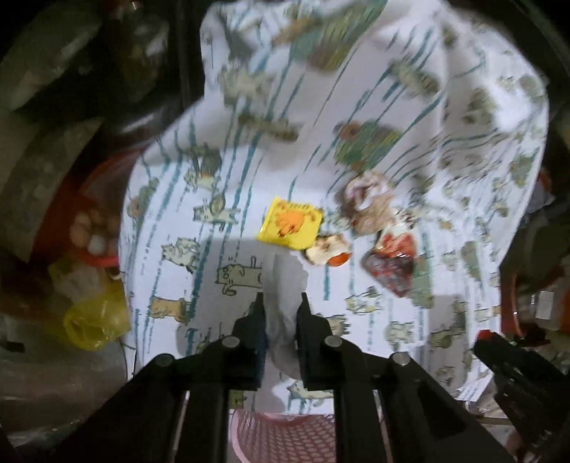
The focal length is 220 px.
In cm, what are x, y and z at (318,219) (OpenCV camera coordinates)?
(3.6, -1.3, 23.5)

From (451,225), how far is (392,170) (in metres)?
0.18

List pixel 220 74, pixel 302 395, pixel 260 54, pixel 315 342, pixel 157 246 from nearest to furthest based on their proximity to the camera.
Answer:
pixel 315 342, pixel 260 54, pixel 302 395, pixel 157 246, pixel 220 74

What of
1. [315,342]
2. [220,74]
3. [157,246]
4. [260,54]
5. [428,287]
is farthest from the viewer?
[220,74]

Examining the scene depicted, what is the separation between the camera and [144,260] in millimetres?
187

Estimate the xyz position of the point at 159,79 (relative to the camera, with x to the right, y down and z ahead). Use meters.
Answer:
(-0.202, -0.251, 0.256)

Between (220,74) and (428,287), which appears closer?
(428,287)

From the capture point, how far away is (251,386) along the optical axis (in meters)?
0.06

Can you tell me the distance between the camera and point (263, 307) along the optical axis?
0.324 feet

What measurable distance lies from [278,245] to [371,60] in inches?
7.56

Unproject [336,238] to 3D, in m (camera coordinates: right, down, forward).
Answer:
(0.054, 0.007, 0.228)

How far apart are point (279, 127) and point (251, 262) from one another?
0.13 meters

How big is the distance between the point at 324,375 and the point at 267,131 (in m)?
0.17

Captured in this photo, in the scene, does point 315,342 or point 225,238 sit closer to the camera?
point 315,342

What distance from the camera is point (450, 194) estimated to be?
0.972 feet

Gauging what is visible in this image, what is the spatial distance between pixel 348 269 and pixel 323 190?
98 mm

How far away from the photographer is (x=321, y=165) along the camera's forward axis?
9.19 inches

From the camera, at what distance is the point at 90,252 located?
0.27 metres

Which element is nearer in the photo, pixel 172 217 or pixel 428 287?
pixel 172 217

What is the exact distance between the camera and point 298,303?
9.8cm

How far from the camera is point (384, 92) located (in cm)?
14.3

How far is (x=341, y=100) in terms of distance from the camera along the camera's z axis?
15.7cm

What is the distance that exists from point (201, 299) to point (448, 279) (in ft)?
1.06
